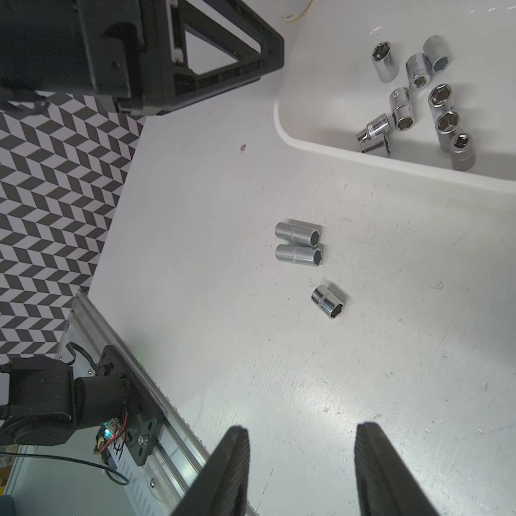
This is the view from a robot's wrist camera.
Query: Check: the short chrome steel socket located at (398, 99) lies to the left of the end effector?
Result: Nope.
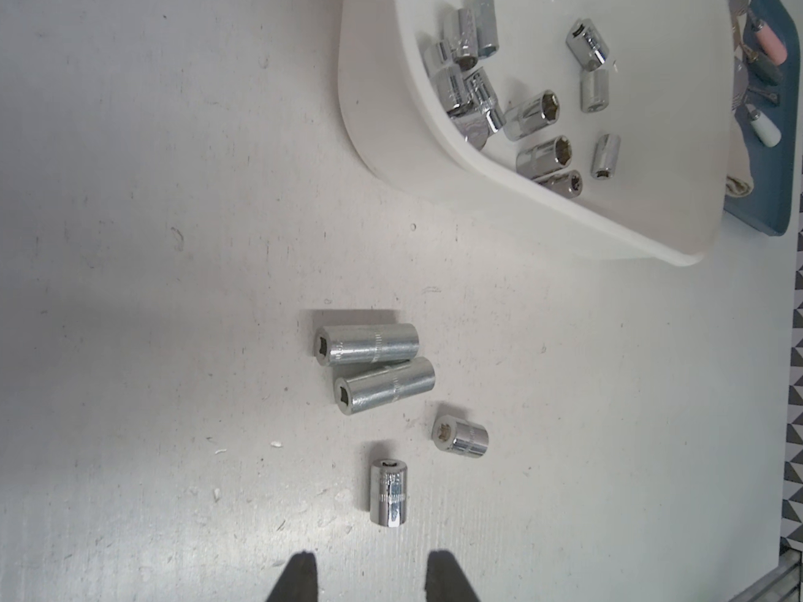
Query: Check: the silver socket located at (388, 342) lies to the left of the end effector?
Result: Nope.
